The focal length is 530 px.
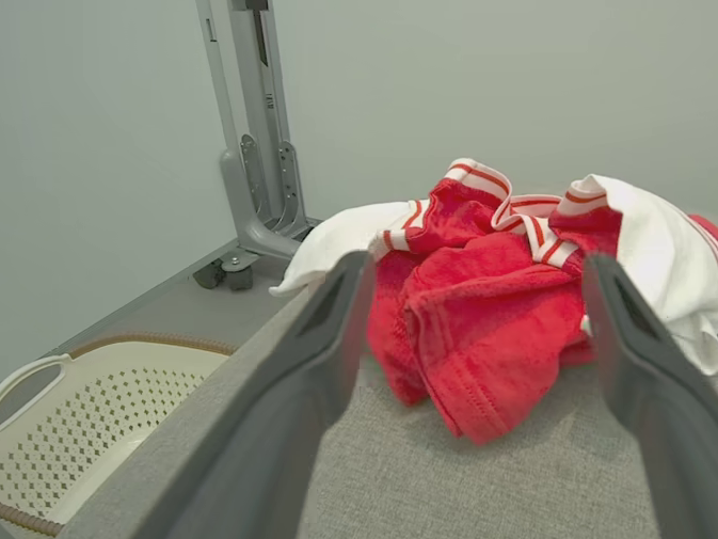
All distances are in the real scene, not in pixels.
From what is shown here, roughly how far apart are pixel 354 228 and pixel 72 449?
1.909 feet

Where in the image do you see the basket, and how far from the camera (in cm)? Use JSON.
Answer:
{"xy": [78, 418], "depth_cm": 72.5}

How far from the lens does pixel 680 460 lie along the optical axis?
0.208ft

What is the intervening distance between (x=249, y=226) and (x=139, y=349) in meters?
0.359

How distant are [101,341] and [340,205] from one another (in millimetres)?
495

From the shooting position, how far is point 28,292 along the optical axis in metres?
0.766

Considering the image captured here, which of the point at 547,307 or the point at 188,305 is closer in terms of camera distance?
the point at 547,307

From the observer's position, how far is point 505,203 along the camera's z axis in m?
0.300

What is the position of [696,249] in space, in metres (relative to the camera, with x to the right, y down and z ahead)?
(0.179, -0.010, 0.250)

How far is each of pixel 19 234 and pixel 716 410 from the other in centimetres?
82.5

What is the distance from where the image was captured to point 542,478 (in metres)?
0.237

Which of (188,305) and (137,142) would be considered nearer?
(137,142)

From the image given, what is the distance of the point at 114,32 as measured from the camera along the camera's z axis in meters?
0.760

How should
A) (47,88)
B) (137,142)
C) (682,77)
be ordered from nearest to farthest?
(682,77)
(47,88)
(137,142)

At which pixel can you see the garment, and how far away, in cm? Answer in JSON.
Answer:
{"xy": [516, 301], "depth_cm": 25.3}

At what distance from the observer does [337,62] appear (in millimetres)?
910

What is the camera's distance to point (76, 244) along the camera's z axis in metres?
0.803

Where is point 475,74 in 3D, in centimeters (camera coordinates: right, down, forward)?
(18.1, -30.8, 78.7)

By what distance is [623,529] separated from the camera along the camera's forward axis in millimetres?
211
